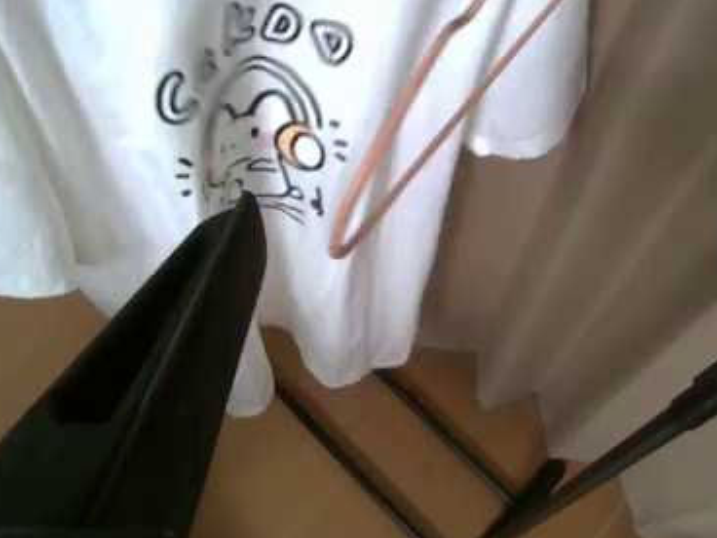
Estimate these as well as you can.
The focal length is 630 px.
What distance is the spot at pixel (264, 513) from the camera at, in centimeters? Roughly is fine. The spot at pixel (264, 513) sits about 115 centimeters away.
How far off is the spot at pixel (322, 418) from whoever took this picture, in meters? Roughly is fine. Looks like 1.24 meters.
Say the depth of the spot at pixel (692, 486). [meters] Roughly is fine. 0.95 meters.
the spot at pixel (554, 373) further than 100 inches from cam no
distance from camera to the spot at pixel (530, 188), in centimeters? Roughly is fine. Maybe 77 centimeters.
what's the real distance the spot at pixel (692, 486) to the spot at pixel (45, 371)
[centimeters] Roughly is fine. I get 115 centimeters.
